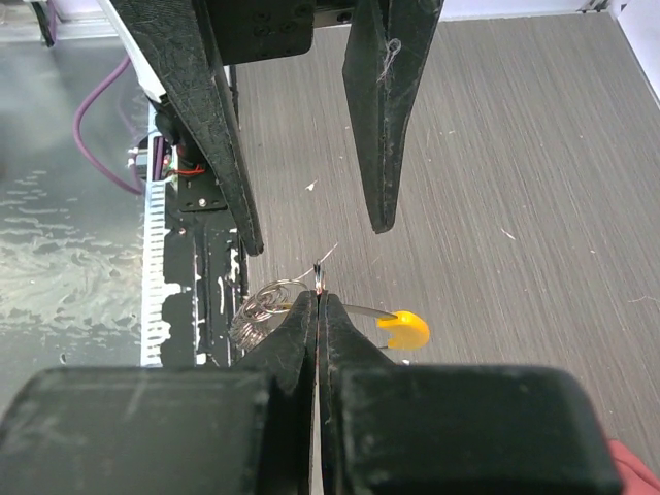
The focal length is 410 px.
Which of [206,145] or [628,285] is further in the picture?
[628,285]

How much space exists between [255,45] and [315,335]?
11.4 centimetres

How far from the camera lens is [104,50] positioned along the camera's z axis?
0.673 metres

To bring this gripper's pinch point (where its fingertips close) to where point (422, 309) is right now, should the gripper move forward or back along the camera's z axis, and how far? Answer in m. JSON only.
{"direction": "forward", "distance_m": 0.385}

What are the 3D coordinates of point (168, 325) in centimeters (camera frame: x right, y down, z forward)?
(-19.8, 9.3, 51.2)

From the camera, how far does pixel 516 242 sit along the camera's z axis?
574 millimetres

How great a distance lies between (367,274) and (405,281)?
5.2cm

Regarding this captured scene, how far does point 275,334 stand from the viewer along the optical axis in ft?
0.326

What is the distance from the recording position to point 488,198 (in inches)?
23.57

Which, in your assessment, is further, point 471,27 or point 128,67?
point 471,27

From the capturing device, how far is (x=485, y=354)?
0.516m

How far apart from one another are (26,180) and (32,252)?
0.380 feet

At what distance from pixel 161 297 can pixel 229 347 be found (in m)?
0.112

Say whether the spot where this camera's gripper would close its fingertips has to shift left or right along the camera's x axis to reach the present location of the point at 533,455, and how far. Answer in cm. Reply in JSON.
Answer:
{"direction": "right", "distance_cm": 1.8}

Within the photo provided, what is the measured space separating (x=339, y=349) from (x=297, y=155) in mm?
553

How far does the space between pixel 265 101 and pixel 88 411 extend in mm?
671

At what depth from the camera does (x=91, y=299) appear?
520 mm

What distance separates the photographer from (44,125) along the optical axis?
613 mm

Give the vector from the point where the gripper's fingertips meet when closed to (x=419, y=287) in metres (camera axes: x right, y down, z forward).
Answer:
(0.130, 0.029, 0.396)

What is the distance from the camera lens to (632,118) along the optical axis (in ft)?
2.182

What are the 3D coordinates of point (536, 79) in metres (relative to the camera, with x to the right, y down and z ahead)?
(0.364, -0.295, 0.687)

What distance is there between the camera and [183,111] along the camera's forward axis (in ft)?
0.383

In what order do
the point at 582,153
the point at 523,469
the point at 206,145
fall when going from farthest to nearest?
the point at 582,153
the point at 206,145
the point at 523,469

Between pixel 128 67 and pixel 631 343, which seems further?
pixel 128 67

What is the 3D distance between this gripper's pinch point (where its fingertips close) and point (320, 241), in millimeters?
415

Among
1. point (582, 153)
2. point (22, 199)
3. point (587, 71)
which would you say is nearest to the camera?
point (22, 199)

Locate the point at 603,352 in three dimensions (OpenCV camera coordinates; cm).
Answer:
(36.4, 13.0, 52.2)
